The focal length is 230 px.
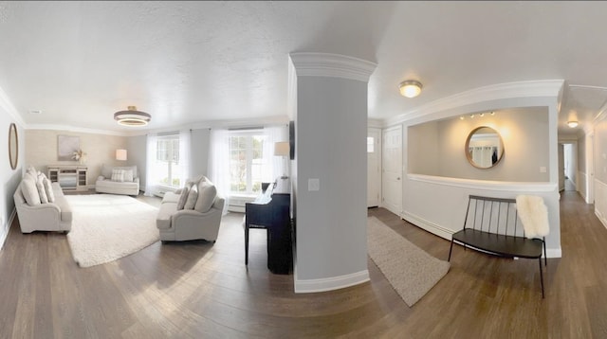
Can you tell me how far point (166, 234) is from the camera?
10.8ft

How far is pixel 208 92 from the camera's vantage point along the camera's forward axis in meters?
3.26

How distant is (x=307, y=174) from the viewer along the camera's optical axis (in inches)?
87.0

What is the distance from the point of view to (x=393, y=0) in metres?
1.42

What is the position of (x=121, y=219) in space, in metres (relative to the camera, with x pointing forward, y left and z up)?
(4.51, 3.55, -0.97)

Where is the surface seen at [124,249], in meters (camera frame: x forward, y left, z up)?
(3.06, 2.37, -1.06)

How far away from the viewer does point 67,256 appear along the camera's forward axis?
2865mm

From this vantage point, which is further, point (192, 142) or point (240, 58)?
point (192, 142)

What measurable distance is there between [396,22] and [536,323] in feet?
8.10

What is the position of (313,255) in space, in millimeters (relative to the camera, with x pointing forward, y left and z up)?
(2227, -96, -828)

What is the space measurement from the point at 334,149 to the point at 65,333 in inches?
97.6

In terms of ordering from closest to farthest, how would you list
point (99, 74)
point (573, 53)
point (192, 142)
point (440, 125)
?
point (573, 53) < point (99, 74) < point (440, 125) < point (192, 142)

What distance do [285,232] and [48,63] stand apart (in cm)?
296

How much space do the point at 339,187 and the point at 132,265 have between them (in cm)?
252

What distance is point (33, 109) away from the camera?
14.4ft

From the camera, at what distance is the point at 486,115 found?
4.06m

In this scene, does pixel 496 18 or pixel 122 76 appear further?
pixel 122 76

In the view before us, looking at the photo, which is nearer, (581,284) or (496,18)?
(496,18)

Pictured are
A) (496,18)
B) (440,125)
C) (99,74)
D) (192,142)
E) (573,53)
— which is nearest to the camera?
(496,18)

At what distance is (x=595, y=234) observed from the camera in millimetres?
3730

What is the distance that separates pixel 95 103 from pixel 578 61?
6.39 m

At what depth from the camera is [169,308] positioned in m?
1.92

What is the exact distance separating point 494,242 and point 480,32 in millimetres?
2167
